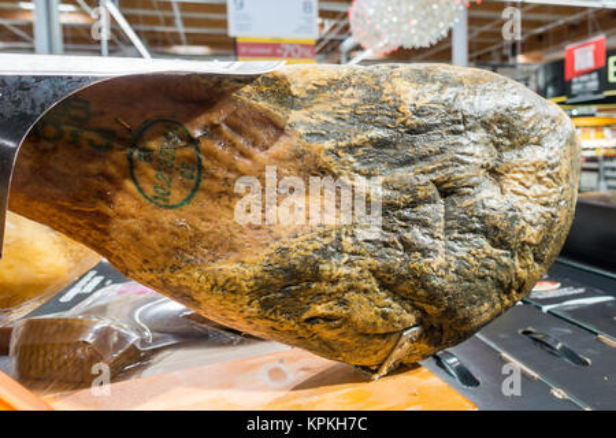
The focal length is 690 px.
From the image, estimate how long the red sale sign at (585, 58) really is. Give it in metres. Answer: 0.3 metres
What is the distance between the camera and the red sale sign at (585, 58) in metres? Answer: 4.3 metres
